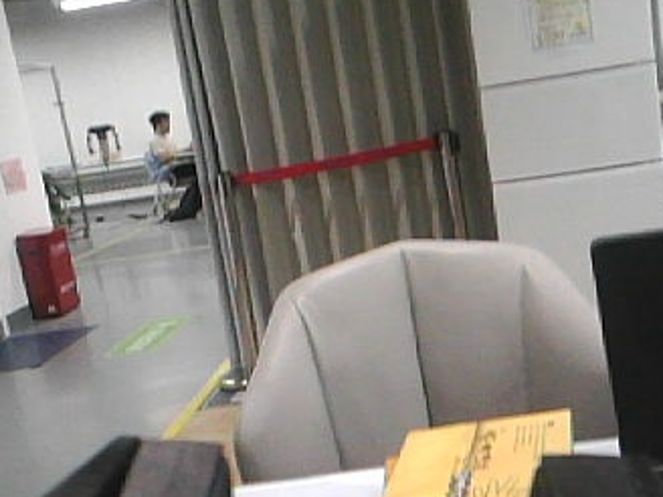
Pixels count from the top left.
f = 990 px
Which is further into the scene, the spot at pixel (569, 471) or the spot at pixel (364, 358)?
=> That's the spot at pixel (364, 358).
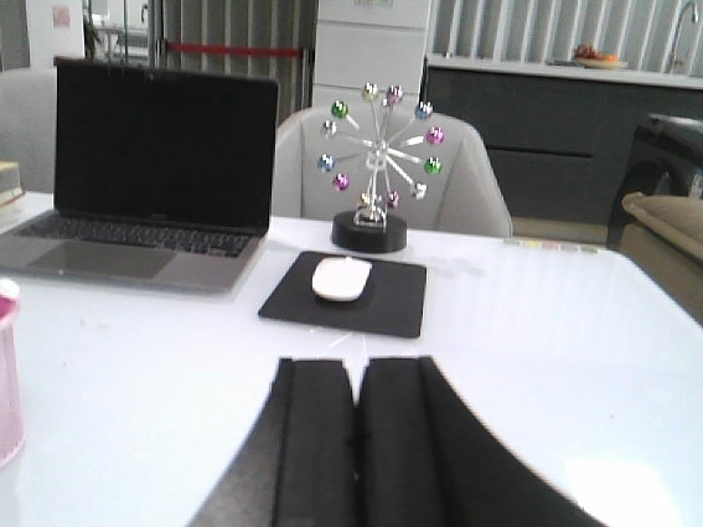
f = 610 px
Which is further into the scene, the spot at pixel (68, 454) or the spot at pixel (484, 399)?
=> That's the spot at pixel (484, 399).
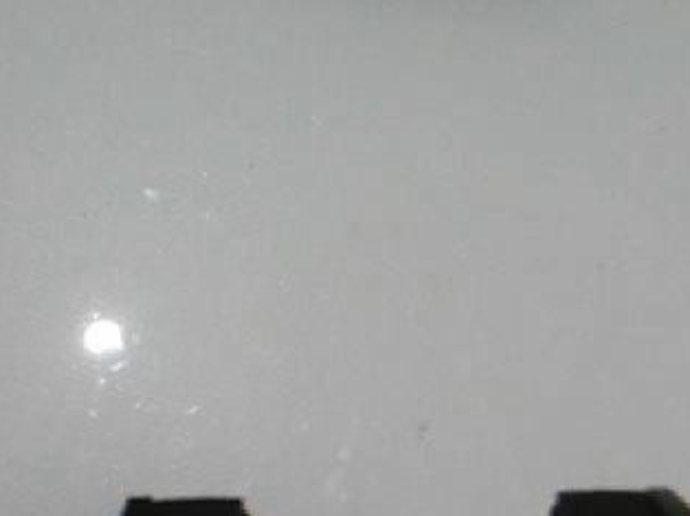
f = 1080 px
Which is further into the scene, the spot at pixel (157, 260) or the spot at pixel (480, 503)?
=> That's the spot at pixel (157, 260).
